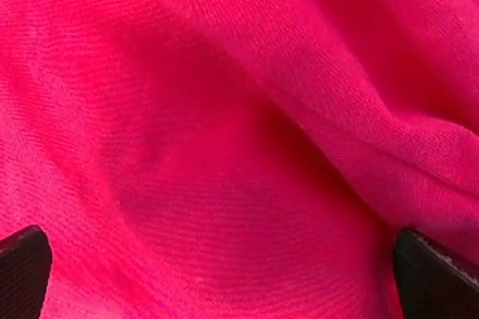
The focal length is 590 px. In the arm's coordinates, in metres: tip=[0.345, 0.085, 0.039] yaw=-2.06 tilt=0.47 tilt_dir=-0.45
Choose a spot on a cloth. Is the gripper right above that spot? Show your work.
Cloth: at (220, 47)
Going straight down, the gripper lands at: (217, 240)
Offset right in the picture ≈ 0.001 m
Offset up in the picture ≈ 0.048 m
Picture right, in the arm's axes = (cos(yaw), sin(yaw)) = (cos(-2.06), sin(-2.06)) = (-0.470, -0.883)
Picture up, in the arm's axes = (-sin(yaw), cos(yaw)) = (0.883, -0.470)
Move = offset right × picture right + offset up × picture up = 0.001 × (-0.470, -0.883) + 0.048 × (0.883, -0.470) = (0.042, -0.023) m
New position = tip + move = (0.345, 0.085) + (0.042, -0.023) = (0.387, 0.062) m
Length of the move = √(0.042² + (-0.023)²) = 0.048 m
Lined up (within 0.02 m)? 0.048 ≥ 0.02, so no
